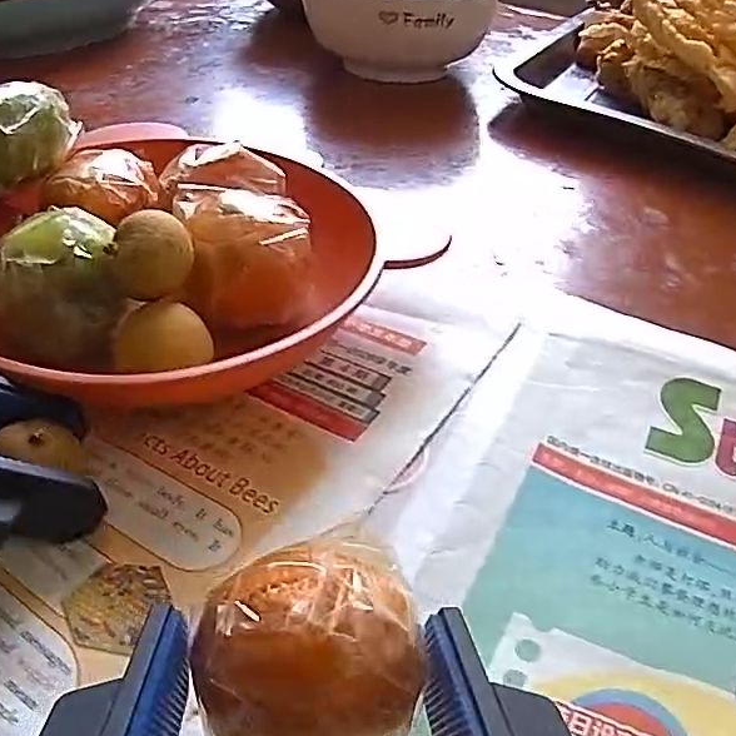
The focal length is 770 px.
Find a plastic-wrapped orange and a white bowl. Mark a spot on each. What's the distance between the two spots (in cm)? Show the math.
Plastic-wrapped orange: pixel (309, 662), depth ≈ 10.5 cm
White bowl: pixel (399, 24), depth ≈ 35.2 cm
Gap in the image plane ≈ 24.9 cm
Depth gap = 35.2 - 10.5 = 24.7 cm
Straight-line distance = √(gap in the image plane² + depth gap²) = √(24.9² + 24.7²) = 35.1 cm
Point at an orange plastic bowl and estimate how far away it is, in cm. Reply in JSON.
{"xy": [351, 260], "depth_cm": 21.4}
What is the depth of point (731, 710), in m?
0.14
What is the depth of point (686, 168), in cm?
33.1
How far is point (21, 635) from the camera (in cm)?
15.4
